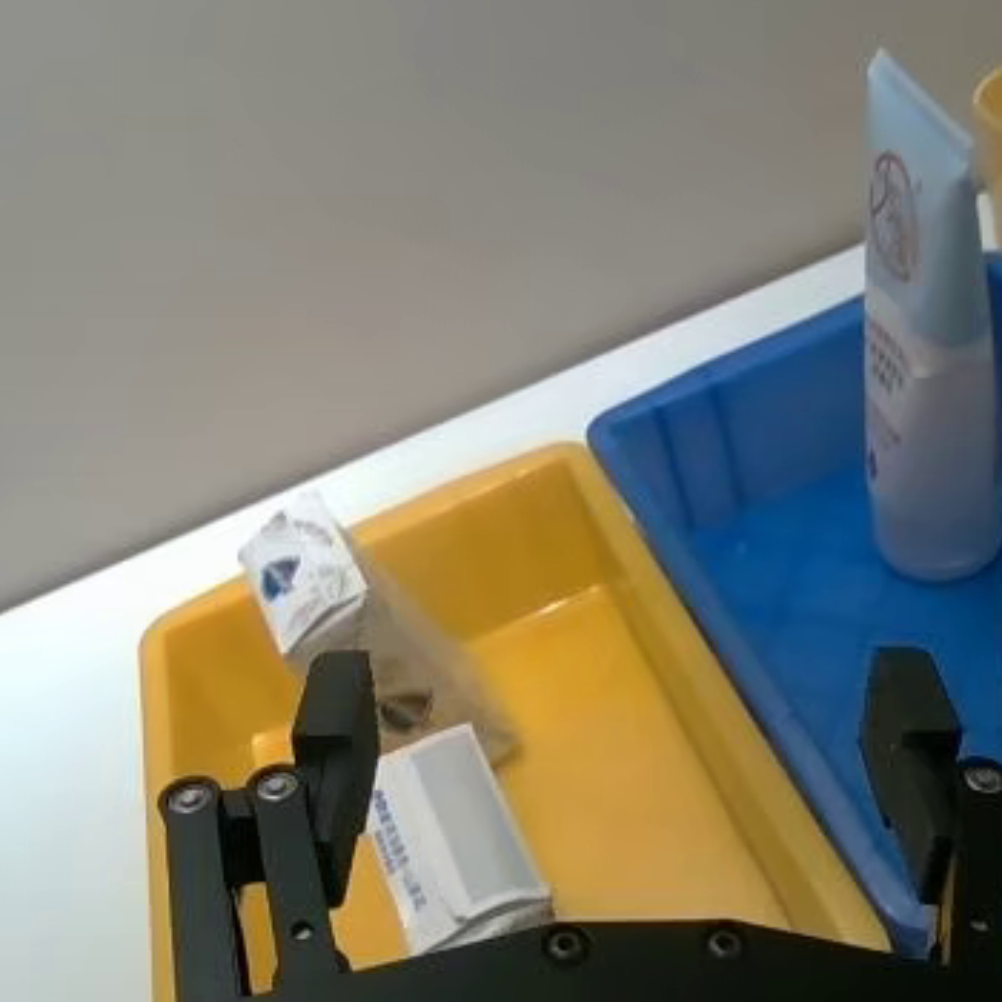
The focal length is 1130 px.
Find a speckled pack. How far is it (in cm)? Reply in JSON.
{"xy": [453, 845], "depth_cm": 27.2}
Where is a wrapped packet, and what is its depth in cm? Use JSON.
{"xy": [310, 576], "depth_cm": 36.2}
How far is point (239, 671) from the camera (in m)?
0.444
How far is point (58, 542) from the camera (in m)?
0.548
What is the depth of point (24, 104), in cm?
43.8
